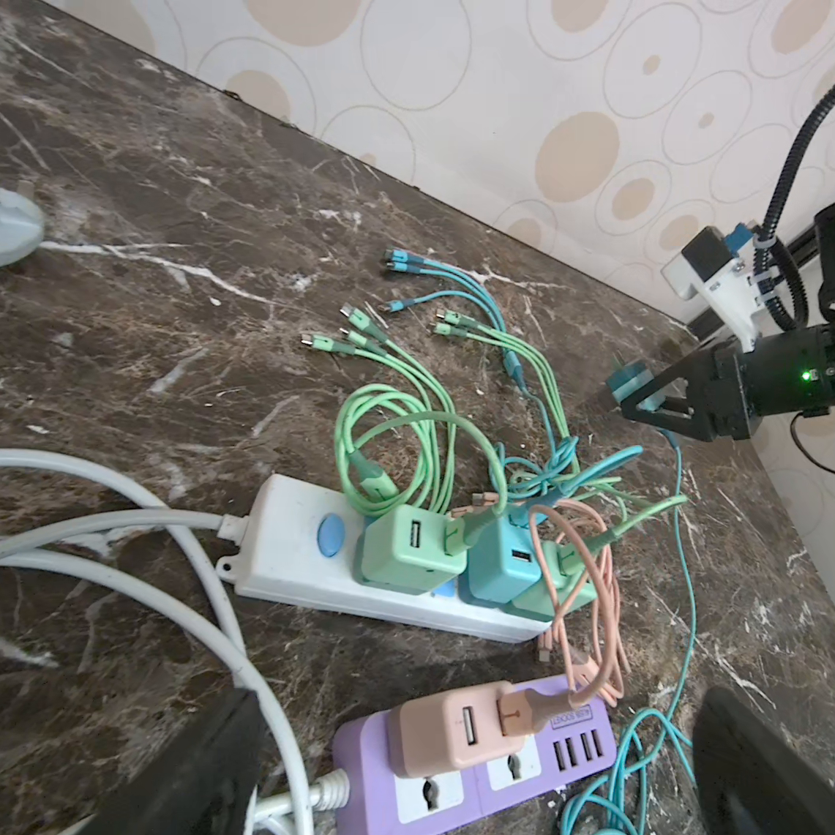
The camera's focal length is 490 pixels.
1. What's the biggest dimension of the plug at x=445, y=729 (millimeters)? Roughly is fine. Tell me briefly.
It's about 49 millimeters long.
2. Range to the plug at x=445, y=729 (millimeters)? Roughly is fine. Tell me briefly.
Around 188 millimeters.
